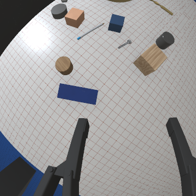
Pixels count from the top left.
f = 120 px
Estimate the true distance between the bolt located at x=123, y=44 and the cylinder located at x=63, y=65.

176 mm

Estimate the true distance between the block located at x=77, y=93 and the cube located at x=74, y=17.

215 mm

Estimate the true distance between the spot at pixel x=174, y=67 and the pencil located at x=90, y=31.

297 mm

